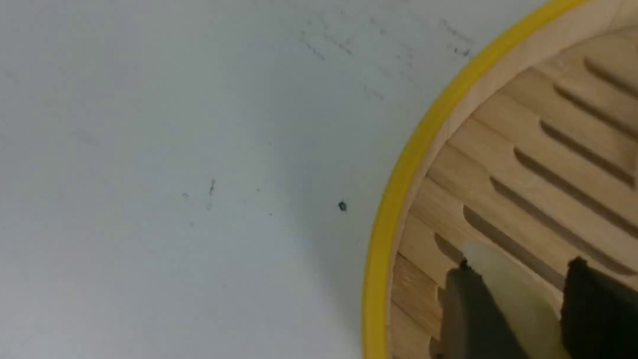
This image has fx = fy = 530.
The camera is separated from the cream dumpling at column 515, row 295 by 0.13 meters.
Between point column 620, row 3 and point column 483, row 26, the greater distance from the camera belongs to point column 483, row 26.
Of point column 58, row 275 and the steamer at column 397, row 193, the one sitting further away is point column 58, row 275.
